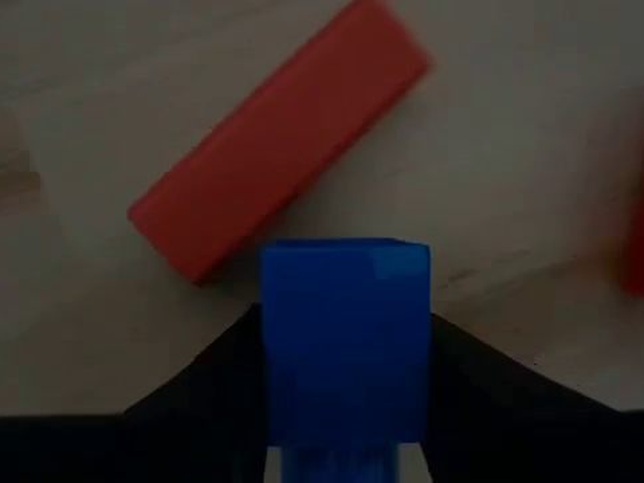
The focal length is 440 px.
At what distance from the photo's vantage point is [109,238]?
10.6 cm

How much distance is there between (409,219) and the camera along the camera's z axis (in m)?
0.120

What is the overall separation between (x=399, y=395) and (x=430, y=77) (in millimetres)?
83

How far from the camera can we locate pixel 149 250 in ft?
0.355

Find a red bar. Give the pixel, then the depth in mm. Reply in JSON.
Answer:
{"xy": [277, 153], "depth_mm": 99}

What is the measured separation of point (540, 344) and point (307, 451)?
0.080 meters

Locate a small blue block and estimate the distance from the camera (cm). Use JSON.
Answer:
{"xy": [346, 334], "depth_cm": 7.9}

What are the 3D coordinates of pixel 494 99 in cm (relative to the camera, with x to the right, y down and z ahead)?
(4.7, -3.9, 12.2)

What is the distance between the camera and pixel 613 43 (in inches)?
5.03

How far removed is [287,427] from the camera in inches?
3.13

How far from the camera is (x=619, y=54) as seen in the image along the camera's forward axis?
0.128m

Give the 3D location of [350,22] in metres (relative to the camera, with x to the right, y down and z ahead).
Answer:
(0.007, -0.050, 0.100)

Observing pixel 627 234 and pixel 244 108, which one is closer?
pixel 244 108

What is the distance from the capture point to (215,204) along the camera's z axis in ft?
0.317

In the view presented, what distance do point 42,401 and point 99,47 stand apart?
90mm

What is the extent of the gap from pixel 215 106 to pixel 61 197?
0.146ft

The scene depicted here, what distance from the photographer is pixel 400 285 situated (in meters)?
0.080
